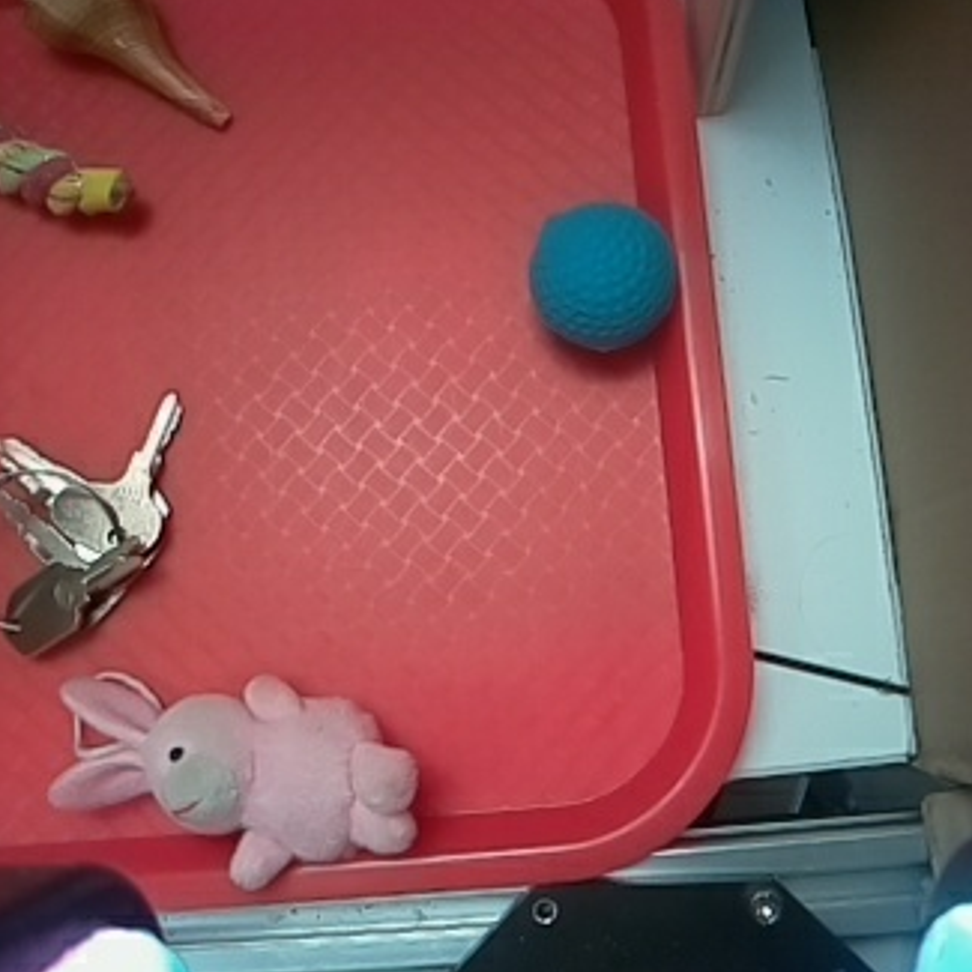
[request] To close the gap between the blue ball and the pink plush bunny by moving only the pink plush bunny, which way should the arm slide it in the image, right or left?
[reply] right
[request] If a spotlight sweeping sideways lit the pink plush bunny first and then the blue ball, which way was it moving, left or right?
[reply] right
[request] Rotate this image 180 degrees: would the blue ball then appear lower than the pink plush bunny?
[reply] yes
